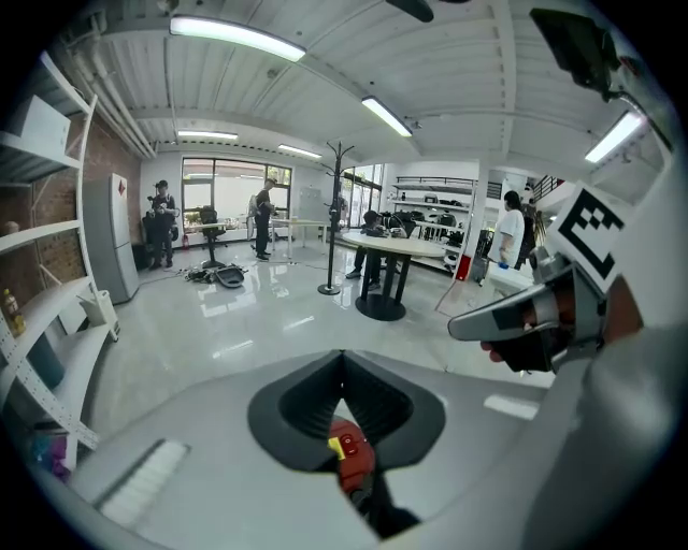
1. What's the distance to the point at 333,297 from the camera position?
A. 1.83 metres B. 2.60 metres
A. 1.83 metres
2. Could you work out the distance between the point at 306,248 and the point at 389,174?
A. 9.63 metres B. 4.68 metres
B. 4.68 metres
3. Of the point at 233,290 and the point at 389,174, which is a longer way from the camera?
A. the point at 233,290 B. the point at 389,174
B. the point at 389,174
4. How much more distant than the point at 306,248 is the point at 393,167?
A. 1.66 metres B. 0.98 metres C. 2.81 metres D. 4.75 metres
A. 1.66 metres
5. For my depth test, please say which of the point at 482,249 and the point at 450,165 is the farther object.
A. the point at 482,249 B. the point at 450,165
B. the point at 450,165
